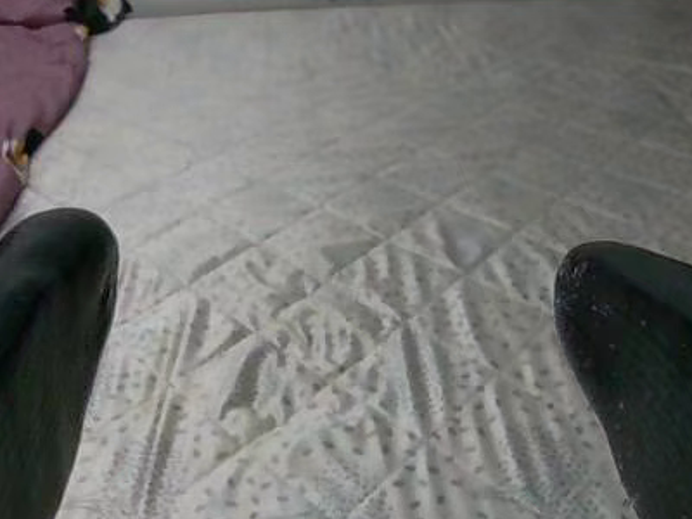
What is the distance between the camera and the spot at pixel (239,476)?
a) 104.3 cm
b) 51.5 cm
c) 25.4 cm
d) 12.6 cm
b
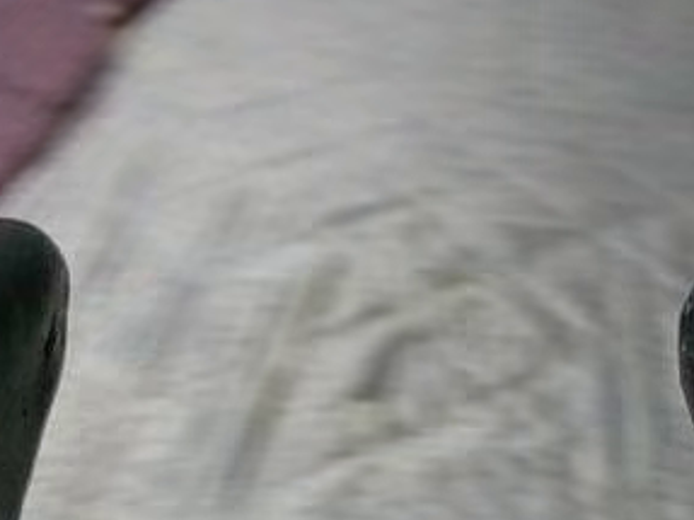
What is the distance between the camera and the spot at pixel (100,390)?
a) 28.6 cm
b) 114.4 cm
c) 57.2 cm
c
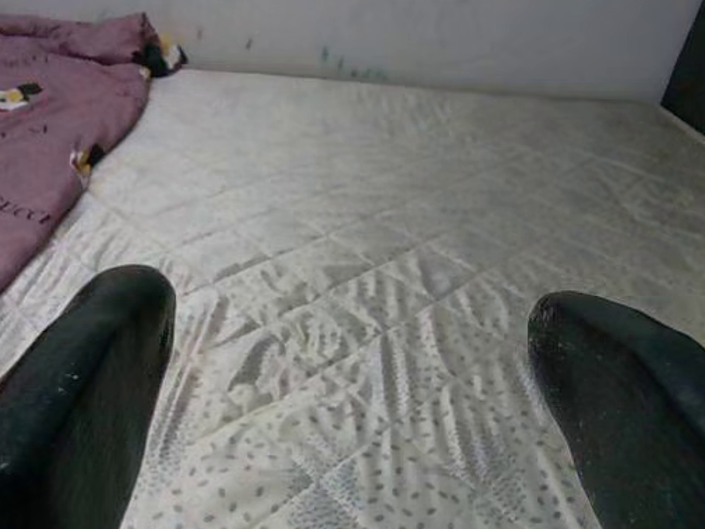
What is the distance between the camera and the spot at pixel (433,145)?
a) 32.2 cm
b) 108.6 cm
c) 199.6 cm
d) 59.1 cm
b
